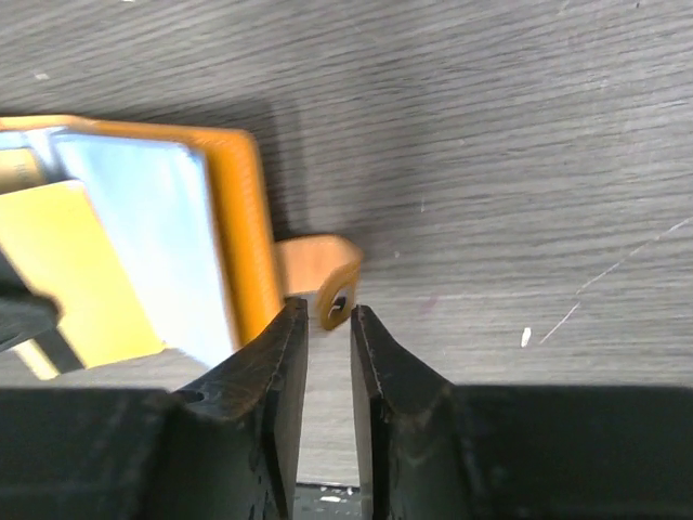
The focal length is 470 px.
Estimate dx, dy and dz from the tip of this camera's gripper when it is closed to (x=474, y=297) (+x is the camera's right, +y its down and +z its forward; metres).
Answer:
(0.050, -0.005, 0.011)

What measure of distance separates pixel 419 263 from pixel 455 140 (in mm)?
43

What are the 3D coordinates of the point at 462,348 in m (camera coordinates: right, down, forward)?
(0.043, 0.033, 0.173)

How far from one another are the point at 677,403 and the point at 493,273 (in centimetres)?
12.2

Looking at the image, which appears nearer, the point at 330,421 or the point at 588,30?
the point at 588,30

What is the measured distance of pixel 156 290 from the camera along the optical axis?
16.4 centimetres

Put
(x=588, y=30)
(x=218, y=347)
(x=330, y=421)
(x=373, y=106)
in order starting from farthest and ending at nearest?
1. (x=330, y=421)
2. (x=218, y=347)
3. (x=373, y=106)
4. (x=588, y=30)

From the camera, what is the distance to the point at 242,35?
0.13 metres

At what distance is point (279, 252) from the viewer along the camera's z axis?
15.7 cm

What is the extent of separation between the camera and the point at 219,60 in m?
0.14

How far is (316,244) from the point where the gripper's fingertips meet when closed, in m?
0.02

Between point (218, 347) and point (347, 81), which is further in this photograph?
point (218, 347)

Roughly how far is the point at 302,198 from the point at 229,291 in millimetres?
39

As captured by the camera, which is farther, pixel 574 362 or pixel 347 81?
pixel 574 362

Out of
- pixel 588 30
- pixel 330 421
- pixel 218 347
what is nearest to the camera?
pixel 588 30

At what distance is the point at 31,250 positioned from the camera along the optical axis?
157 mm

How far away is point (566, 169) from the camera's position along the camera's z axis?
0.13 metres

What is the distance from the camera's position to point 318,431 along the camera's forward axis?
22.0 centimetres

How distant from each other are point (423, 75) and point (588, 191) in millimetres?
57

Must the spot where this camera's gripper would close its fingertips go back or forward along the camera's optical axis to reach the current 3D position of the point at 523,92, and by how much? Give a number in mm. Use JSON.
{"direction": "back", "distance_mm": 26}

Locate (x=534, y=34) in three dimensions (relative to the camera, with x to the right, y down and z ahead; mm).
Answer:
(46, -56, 116)

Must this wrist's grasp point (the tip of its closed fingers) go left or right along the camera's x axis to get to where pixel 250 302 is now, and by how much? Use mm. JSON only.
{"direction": "left", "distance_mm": 25}

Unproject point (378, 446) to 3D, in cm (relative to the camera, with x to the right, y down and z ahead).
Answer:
(0.5, 3.0, 7.5)

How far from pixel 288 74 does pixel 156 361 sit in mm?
152

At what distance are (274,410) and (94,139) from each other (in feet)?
0.34

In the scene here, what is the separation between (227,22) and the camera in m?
0.13

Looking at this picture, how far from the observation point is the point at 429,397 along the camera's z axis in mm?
77
